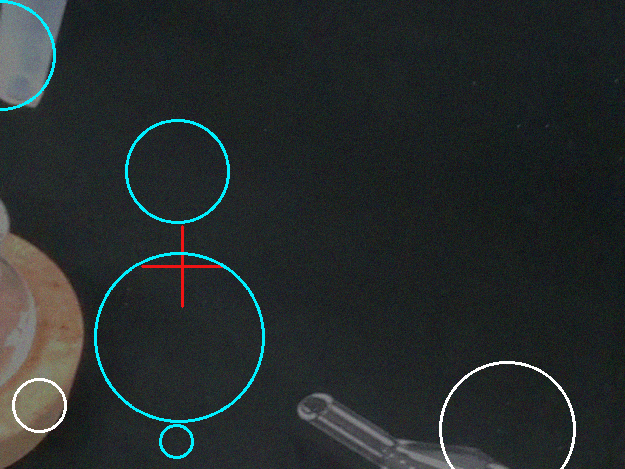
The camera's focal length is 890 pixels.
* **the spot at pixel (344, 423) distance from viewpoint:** 317 mm.
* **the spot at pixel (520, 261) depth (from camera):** 409 mm.
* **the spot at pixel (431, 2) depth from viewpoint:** 499 mm.
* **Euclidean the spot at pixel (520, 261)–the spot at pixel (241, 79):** 154 mm.
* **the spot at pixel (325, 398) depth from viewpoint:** 318 mm.
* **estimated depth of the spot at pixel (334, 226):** 383 mm.
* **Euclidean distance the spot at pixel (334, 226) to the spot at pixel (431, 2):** 181 mm.
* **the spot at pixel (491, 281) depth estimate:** 396 mm.
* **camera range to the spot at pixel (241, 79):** 413 mm.
